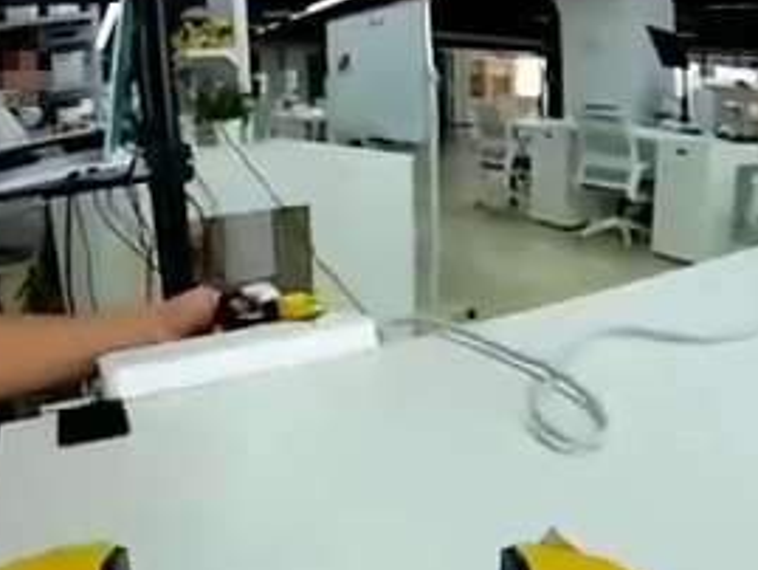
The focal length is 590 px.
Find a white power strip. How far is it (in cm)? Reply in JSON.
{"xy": [156, 371], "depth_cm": 42.2}
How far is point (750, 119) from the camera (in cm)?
411.6
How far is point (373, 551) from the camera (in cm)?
25.4
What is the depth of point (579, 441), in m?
0.326
